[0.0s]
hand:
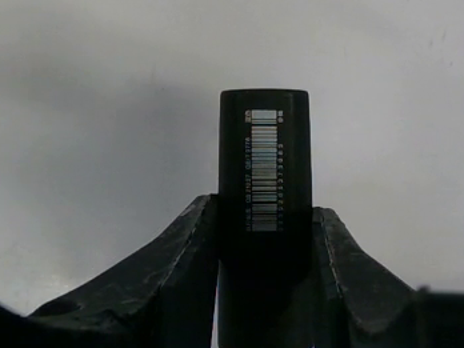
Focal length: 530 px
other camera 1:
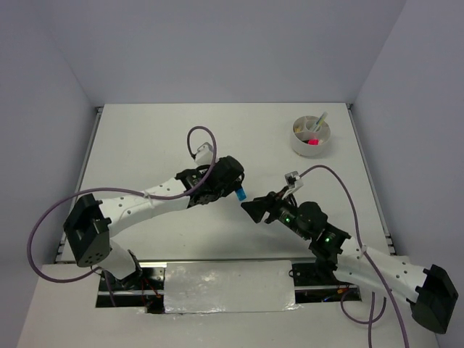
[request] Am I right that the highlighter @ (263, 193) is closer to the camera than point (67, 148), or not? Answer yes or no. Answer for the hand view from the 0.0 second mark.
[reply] Yes.
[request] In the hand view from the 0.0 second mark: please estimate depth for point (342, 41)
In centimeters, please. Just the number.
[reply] 32.3
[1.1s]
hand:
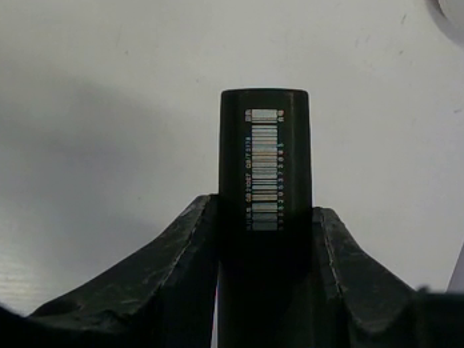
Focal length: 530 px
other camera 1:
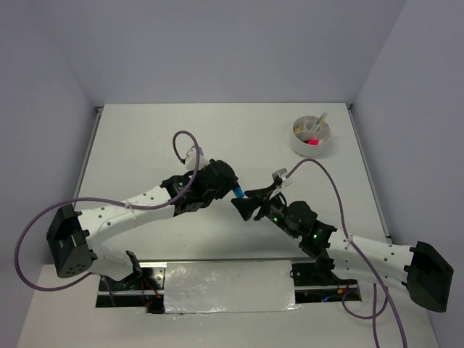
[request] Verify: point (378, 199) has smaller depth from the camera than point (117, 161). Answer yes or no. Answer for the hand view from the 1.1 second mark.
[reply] No.
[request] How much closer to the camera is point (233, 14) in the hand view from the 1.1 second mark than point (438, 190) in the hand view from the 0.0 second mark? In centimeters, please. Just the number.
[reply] 6.1
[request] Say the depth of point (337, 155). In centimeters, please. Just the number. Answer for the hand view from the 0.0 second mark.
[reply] 34.5
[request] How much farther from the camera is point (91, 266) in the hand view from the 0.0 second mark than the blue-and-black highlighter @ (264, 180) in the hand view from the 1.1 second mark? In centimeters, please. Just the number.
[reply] 14.6
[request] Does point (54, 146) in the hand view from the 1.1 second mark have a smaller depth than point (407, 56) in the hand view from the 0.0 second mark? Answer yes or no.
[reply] Yes.
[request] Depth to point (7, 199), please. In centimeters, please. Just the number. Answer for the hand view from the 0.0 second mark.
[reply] 25.7
